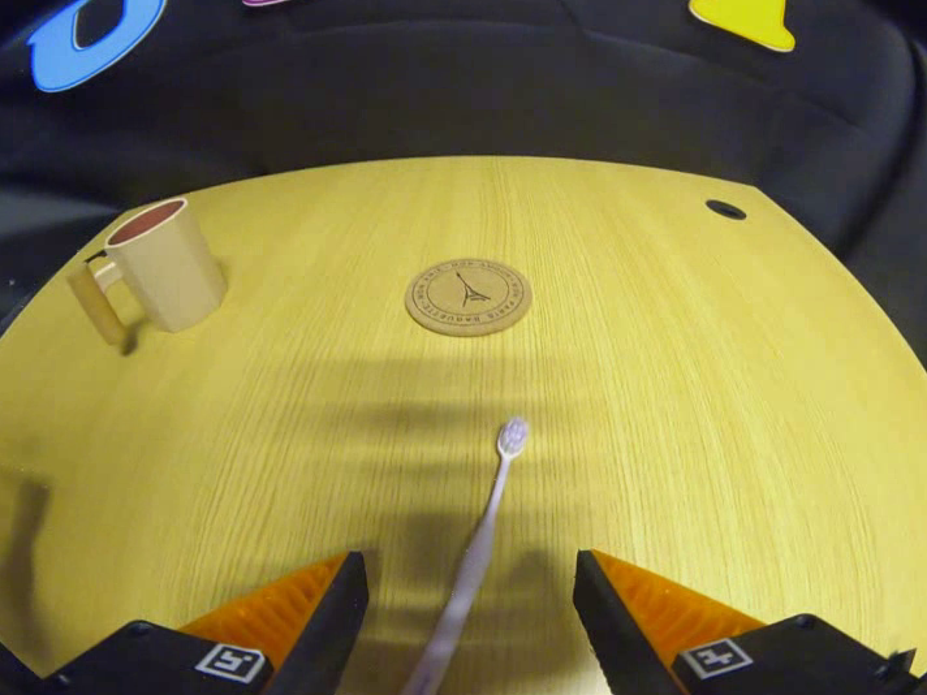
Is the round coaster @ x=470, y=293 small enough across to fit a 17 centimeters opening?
yes
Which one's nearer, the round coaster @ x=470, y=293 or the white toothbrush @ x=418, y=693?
white toothbrush
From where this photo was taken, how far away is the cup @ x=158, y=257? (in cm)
24.1
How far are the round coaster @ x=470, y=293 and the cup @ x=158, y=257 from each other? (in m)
0.247
